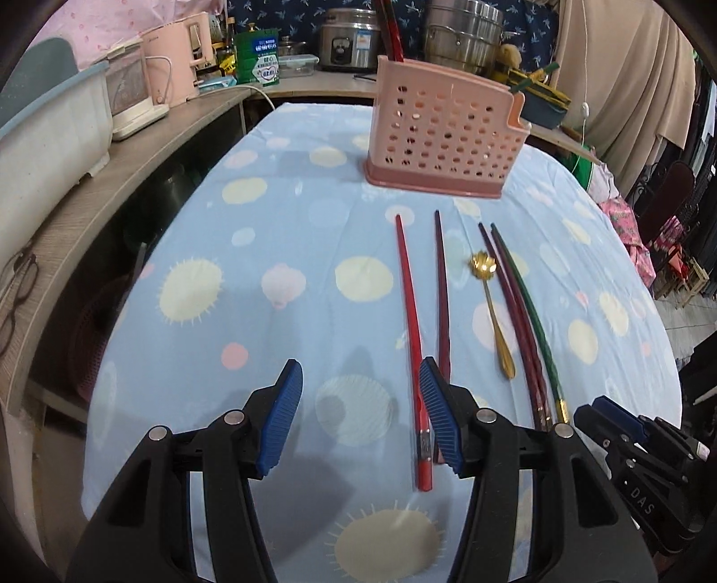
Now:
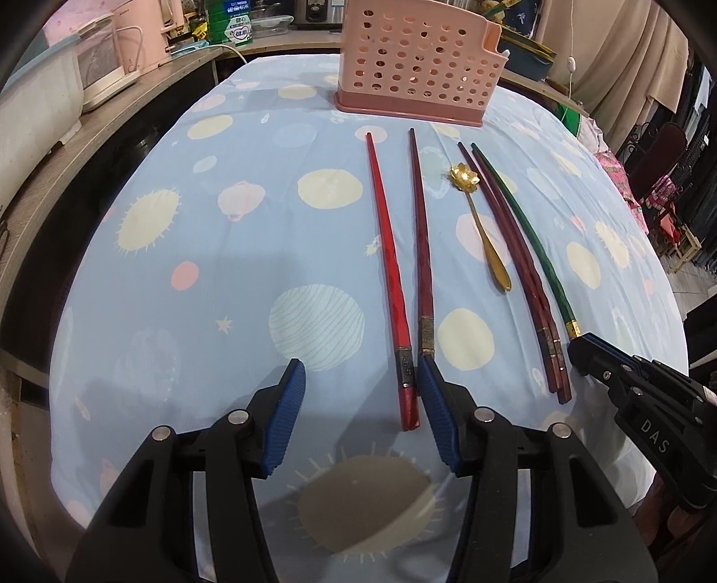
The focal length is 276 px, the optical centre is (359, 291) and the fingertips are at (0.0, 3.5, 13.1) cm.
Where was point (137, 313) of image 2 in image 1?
[188, 385]
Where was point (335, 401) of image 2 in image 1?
[367, 470]
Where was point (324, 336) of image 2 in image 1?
[360, 418]
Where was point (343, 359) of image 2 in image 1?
[375, 438]
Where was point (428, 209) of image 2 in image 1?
[450, 300]
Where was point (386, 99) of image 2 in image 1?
[413, 174]
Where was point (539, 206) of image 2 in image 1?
[547, 286]
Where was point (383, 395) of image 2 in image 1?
[406, 466]
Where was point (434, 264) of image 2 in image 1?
[452, 356]
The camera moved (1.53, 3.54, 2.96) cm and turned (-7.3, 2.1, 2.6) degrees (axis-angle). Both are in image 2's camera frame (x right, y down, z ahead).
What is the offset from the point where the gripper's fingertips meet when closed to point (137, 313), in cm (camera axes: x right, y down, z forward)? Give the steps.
In image 1: (188, 385)
Lens distortion: too large to triangulate
Depth by eye ≈ 12.7 cm
Right of the camera ≈ -13.5 cm
Down from the camera ≈ 1.4 cm
Offset = (right, down, depth) - fingertips = (-13.5, 1.4, 12.7) - (0.0, 3.5, 13.1) = (-13.5, -2.1, -0.4) cm
Between the fingers? no
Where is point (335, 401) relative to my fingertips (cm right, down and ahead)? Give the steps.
In image 1: (367, 470)
Lens distortion: too large to triangulate
Depth by eye ≈ 11.9 cm
Right of the camera ≈ -1.1 cm
Down from the camera ≈ 5.0 cm
Offset = (right, down, depth) - fingertips = (-1.1, 5.0, 11.9) - (0.0, 3.5, 13.1) = (-1.1, 1.5, -1.2) cm
Between the fingers? maybe
